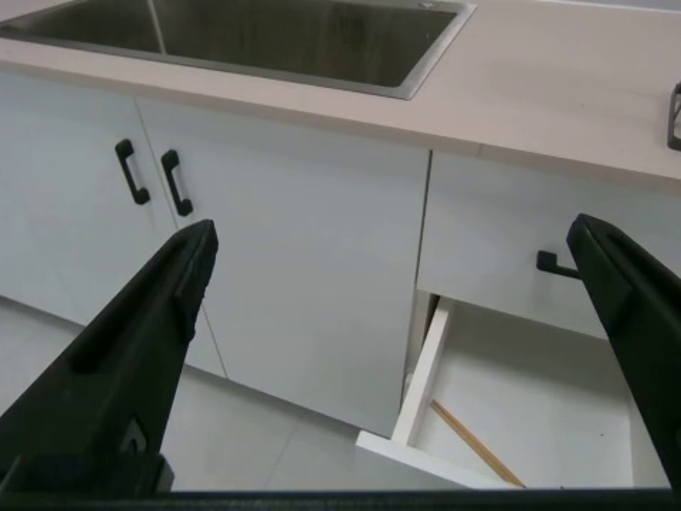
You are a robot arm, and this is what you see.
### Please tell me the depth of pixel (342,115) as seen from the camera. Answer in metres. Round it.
Approx. 0.48 m

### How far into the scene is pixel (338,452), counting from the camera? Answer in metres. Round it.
Approx. 0.93 m

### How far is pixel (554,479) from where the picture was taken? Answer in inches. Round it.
Approx. 23 in

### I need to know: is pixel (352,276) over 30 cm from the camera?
Yep

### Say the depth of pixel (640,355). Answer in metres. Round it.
Approx. 0.10 m

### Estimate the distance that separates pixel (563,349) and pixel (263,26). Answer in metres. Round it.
Approx. 0.82 m

